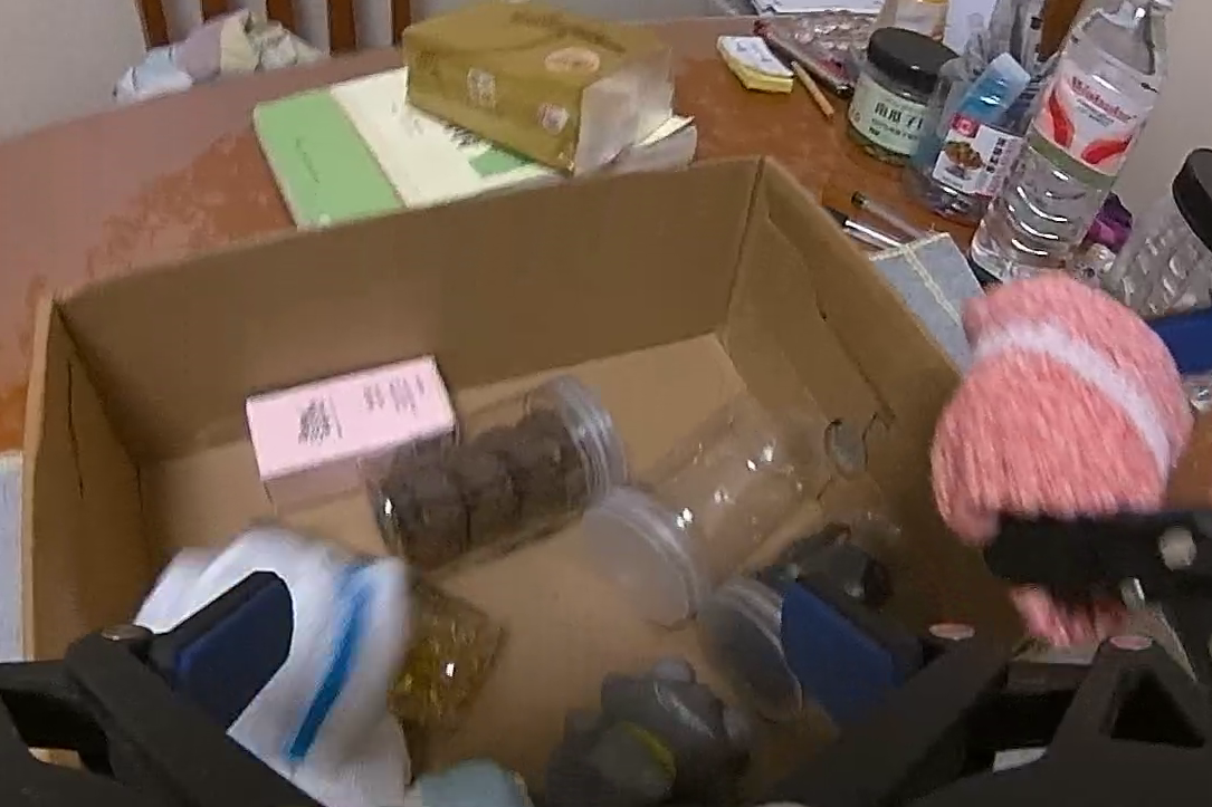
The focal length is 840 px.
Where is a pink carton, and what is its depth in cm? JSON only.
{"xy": [326, 434], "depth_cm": 31.7}
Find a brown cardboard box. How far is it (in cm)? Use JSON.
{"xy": [687, 288], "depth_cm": 37.0}
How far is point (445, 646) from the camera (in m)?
0.27
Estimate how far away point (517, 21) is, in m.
0.45
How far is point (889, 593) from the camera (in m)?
0.29
